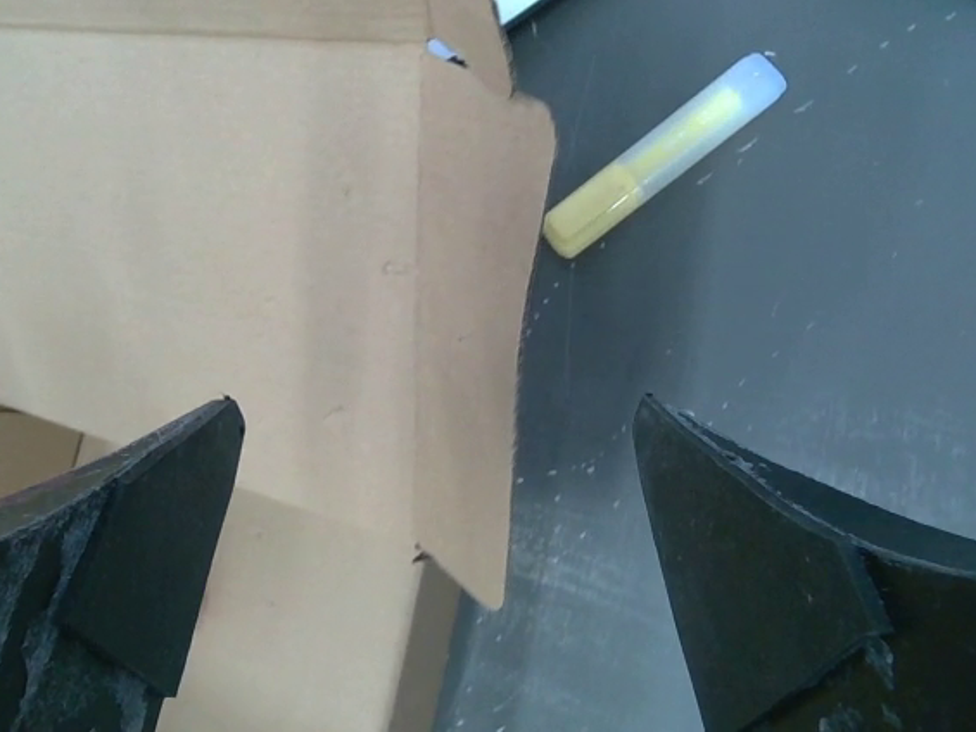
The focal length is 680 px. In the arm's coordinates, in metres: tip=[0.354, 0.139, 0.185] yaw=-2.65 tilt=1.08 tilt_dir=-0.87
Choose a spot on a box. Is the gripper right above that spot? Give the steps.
Box: at (199, 170)
Where the gripper would land: (513, 422)
Gap right in the image ≈ -0.111 m
Gap up in the image ≈ 0.090 m
Image right, in the arm's axes = (cos(yaw), sin(yaw)) = (cos(-2.65), sin(-2.65)) = (-0.882, -0.472)
Image up, in the arm's axes = (-sin(yaw), cos(yaw)) = (0.472, -0.882)
Move = gap right × image right + gap up × image up = -0.111 × (-0.882, -0.472) + 0.090 × (0.472, -0.882) = (0.140, -0.027) m
Target = tip + move = (0.354, 0.139) + (0.140, -0.027) = (0.494, 0.112) m
Distance to move = √(0.140² + (-0.027)²) = 0.143 m
Lined up (within 0.02 m)? 0.143 ≥ 0.02, so no
